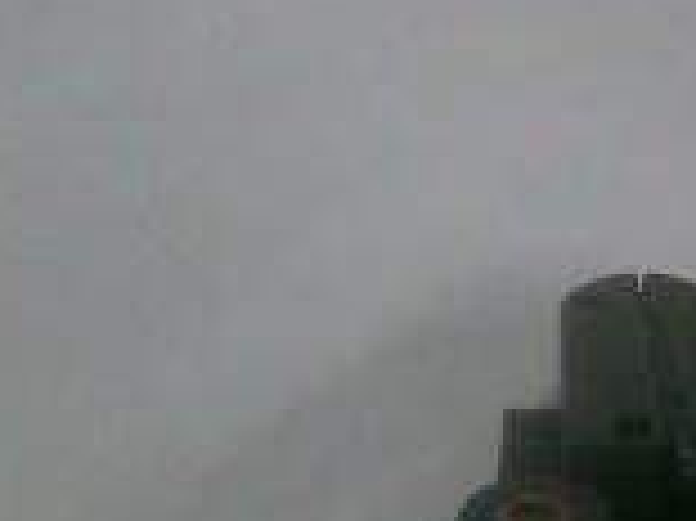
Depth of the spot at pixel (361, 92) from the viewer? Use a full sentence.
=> The range from the camera to the spot at pixel (361, 92) is 0.12 m.
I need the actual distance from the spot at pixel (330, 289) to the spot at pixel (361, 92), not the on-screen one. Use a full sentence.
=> The straight-line distance between the spot at pixel (330, 289) and the spot at pixel (361, 92) is 0.03 m.
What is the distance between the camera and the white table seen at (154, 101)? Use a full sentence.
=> The camera is separated from the white table seen at (154, 101) by 0.12 m.
